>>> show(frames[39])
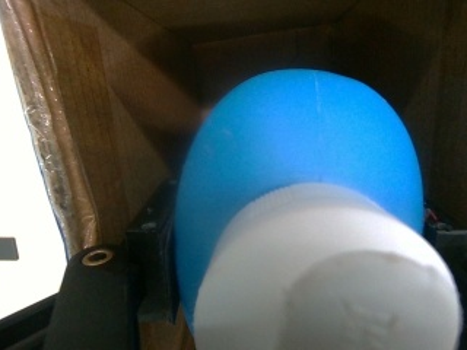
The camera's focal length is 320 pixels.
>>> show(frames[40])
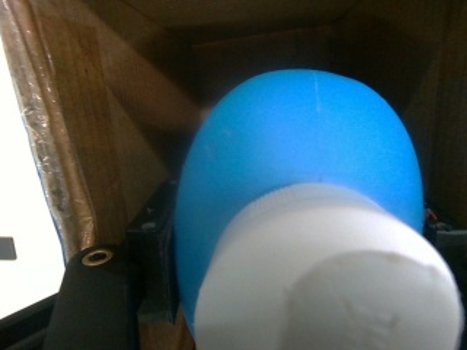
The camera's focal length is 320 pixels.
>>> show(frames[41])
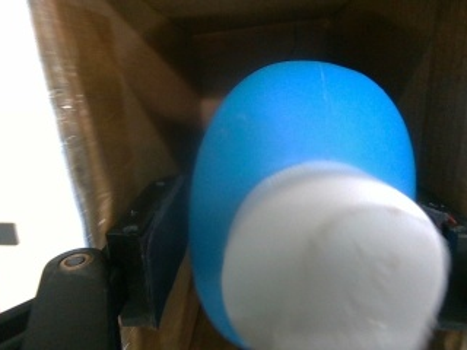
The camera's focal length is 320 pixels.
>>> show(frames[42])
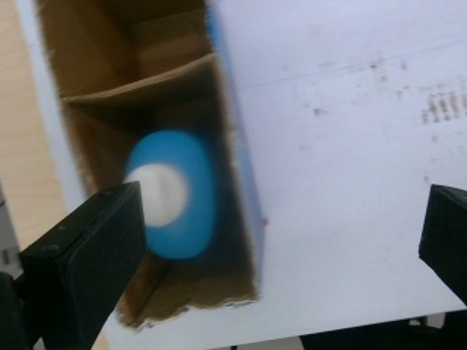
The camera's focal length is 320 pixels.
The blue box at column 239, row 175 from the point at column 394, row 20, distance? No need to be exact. 26 centimetres
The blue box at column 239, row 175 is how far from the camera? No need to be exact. 20 centimetres
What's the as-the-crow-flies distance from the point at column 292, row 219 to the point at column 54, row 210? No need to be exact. 29 centimetres
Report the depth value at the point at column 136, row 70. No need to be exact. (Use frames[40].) 10 centimetres
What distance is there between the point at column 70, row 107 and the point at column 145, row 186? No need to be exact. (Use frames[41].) 3 centimetres
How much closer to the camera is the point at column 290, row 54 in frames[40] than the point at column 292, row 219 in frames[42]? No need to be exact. 15 centimetres
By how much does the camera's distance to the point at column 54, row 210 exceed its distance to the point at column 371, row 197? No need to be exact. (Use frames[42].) 5 centimetres
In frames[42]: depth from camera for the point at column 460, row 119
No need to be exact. 33 centimetres
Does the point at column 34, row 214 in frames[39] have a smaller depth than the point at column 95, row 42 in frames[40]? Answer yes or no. No
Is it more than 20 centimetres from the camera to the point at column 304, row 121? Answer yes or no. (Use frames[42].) Yes
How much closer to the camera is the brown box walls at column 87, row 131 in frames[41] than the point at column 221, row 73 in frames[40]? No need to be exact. 14 centimetres
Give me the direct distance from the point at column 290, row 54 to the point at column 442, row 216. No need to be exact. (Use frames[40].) 16 centimetres
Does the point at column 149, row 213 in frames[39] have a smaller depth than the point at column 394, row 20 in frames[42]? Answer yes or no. Yes
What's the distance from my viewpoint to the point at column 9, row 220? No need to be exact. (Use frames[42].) 113 centimetres
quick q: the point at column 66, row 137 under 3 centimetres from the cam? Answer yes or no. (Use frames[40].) No
